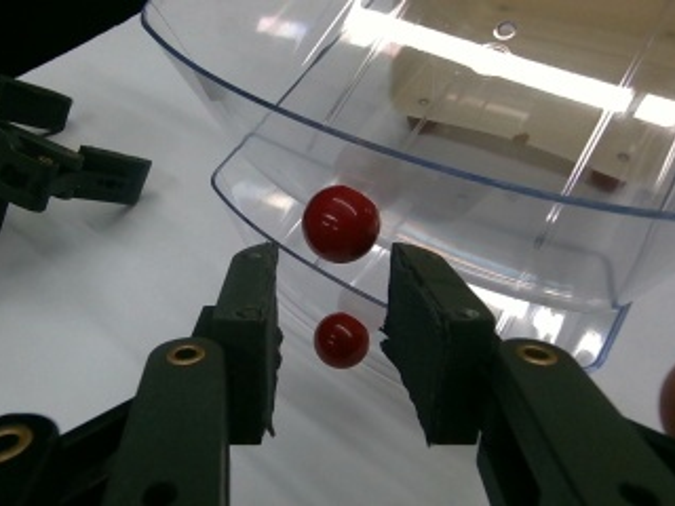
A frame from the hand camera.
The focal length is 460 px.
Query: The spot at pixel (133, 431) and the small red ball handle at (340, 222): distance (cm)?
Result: Just about 6.2 cm.
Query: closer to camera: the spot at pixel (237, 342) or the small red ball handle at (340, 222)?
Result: The spot at pixel (237, 342), I think.
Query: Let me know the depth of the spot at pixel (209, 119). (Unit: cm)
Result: About 27.5 cm.
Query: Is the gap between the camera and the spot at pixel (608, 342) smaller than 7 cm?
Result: nope
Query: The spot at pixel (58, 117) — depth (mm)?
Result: 266 mm.
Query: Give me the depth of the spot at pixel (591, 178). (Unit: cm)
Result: Its depth is about 22.4 cm.
